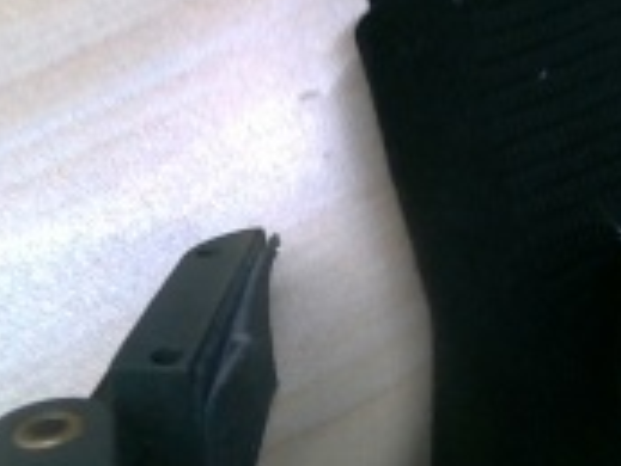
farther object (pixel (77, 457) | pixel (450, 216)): Pixel (450, 216).
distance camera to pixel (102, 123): 12 cm.
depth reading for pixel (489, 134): 10 cm.
